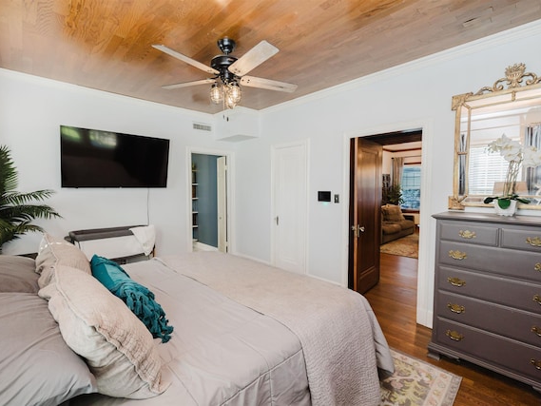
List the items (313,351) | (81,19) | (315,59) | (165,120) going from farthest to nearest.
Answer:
1. (165,120)
2. (315,59)
3. (81,19)
4. (313,351)

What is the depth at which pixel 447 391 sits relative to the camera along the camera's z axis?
6.33ft

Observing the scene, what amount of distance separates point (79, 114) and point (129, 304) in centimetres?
318

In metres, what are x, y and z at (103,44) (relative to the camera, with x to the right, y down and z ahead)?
(-1.45, -1.37, 2.37)

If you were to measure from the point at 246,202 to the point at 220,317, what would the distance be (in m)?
3.39

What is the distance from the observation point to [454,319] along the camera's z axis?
2183mm

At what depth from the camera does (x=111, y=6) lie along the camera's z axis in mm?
1877

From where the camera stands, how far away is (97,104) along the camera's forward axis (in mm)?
3572

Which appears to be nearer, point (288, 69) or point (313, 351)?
point (313, 351)

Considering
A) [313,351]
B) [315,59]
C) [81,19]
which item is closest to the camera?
[313,351]

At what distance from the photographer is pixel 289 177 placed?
417cm

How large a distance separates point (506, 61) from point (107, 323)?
130 inches

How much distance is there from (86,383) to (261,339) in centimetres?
71

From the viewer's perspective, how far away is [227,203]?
507cm

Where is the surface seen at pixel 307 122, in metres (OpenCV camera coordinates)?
(0.51, -1.12, 3.84)

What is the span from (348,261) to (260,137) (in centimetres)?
241

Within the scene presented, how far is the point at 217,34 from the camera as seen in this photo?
219 centimetres

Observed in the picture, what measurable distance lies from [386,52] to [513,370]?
2.70m

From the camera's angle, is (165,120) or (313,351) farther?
(165,120)

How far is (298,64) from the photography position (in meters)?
2.76

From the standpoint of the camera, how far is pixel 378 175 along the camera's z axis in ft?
13.2

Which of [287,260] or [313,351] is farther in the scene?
[287,260]

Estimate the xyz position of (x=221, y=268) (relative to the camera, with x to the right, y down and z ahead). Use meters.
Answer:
(-0.43, 0.57, 2.38)
